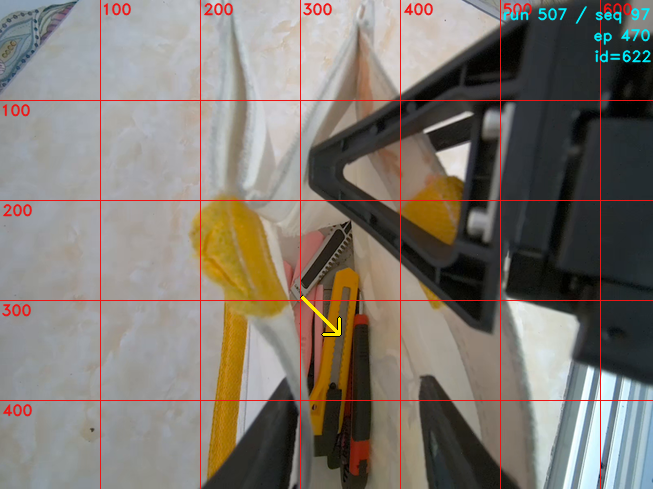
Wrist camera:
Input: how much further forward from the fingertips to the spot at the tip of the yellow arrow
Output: approx. 13.5 centimeters
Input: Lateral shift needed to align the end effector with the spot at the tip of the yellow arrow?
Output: 2.1 centimeters to the left
